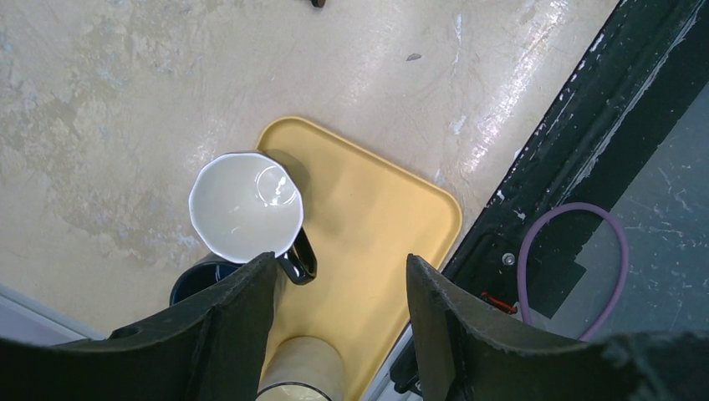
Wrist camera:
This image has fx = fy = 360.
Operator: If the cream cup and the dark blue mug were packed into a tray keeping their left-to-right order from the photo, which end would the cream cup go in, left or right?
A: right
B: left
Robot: A
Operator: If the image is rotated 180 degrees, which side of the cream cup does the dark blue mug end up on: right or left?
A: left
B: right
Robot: B
